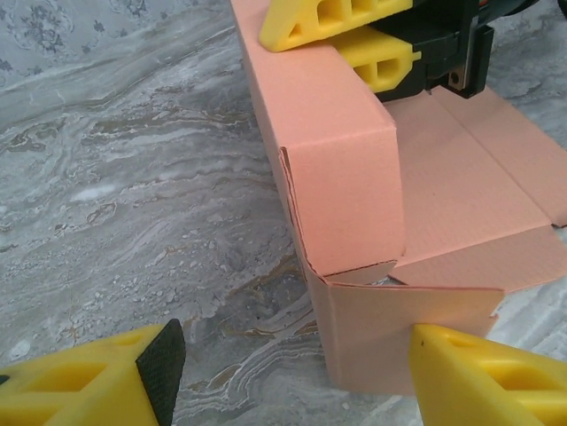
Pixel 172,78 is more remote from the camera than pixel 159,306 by 165 mm.
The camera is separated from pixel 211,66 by 363 mm.
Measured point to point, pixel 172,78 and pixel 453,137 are 274 mm apart.
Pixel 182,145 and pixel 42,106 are 188 mm apart.
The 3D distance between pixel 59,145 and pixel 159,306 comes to 204 mm.
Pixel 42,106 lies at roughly 352 mm from the camera.
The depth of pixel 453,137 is 249 mm.
